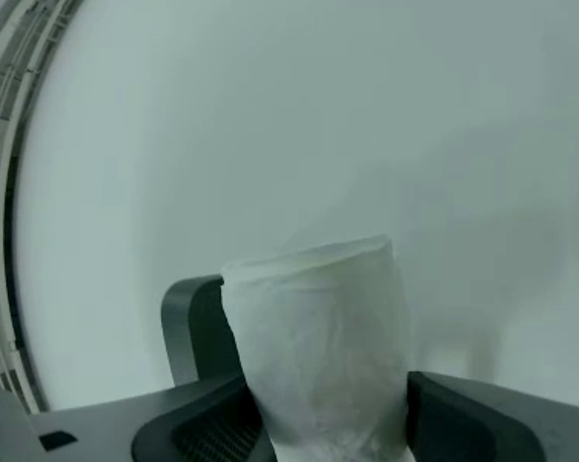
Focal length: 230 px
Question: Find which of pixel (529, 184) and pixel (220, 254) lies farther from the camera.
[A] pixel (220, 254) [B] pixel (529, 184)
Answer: A

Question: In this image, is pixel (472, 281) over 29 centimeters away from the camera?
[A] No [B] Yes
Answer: A

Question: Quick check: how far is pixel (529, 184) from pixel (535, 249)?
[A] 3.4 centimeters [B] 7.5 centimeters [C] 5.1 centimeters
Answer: C

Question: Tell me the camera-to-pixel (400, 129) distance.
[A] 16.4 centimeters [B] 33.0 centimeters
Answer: A

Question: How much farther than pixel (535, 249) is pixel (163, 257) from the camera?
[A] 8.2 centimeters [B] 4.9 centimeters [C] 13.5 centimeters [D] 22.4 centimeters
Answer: C

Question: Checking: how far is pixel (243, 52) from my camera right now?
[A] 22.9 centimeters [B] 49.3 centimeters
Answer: A

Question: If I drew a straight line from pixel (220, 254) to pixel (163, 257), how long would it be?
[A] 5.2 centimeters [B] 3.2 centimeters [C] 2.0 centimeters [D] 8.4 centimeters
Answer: D

